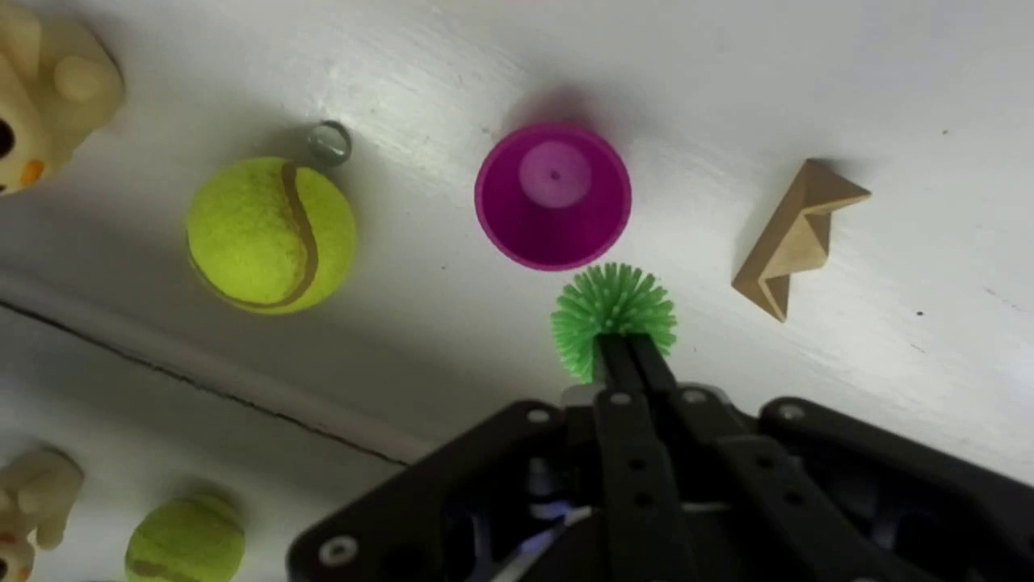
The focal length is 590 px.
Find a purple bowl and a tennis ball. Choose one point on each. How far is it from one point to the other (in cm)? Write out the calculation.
Purple bowl: at (554, 187), depth: about 24.5 cm
Tennis ball: at (271, 223), depth: about 21.7 cm
Difference across the image: about 10.7 cm
Depth difference = 24.5 - 21.7 = 2.8 cm
Straight-line distance = sqrt(difference across the image^2 + depth difference^2) = sqrt(10.7^2 + 2.8^2) = 11.1 cm
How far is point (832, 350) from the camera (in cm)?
28.5
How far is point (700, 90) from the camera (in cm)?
22.8
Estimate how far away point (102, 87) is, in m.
0.227
